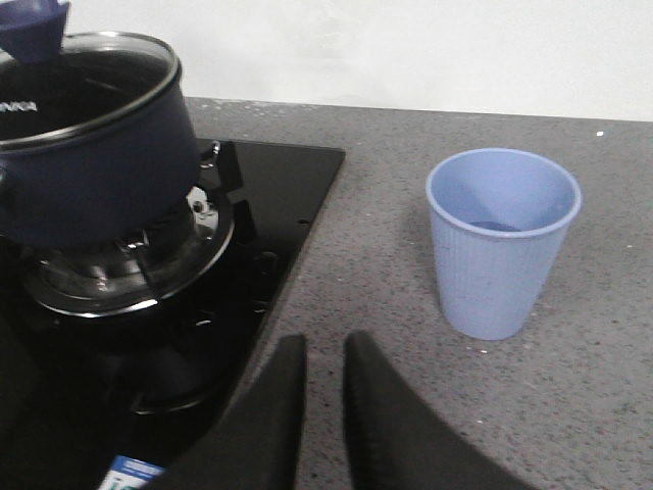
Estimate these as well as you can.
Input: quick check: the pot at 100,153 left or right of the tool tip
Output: Left
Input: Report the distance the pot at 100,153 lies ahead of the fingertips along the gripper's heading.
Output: 202 mm
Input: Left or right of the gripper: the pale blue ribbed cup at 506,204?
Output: Right
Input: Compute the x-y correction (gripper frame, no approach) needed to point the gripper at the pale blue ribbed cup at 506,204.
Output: Right: 113 mm and down: 25 mm
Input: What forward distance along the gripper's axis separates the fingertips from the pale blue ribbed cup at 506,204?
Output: 212 mm
